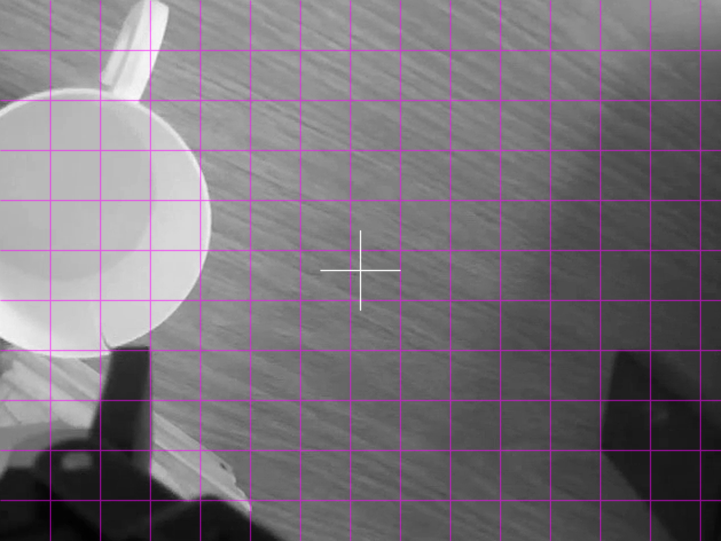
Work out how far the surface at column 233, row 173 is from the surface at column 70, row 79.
roughly 0.07 metres
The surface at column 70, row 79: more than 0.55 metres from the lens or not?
no
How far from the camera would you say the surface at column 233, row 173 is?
About 0.31 metres.
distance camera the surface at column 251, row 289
0.32 metres, roughly.
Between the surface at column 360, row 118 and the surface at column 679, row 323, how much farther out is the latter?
Looks like 0.08 metres.
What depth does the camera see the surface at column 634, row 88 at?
Approximately 0.36 metres.
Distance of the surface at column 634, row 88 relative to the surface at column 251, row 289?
Best guess: 0.17 metres.
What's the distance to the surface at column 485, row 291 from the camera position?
Estimated at 0.36 metres.
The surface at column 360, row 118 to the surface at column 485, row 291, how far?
Approximately 0.09 metres.
